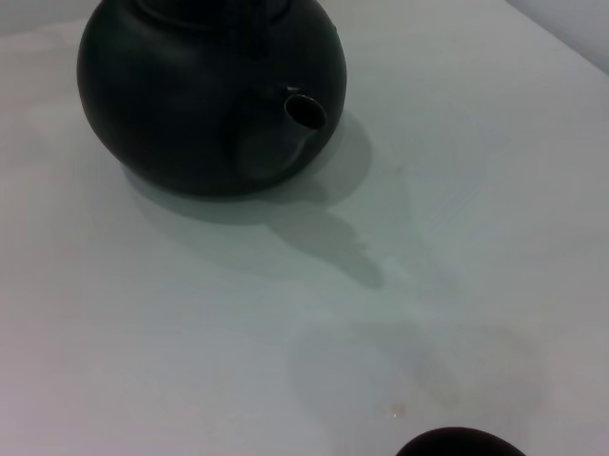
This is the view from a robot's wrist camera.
> The teapot at <191, 85> — depth?
23 cm
> Camera-to-faint round stain at <399, 410> range?
22 cm
> please estimate depth for the surface at <193, 200>
30 cm
> How much distance lies between the teapot at <191, 85> and the surface at <490, 144>, point to point?
19 cm
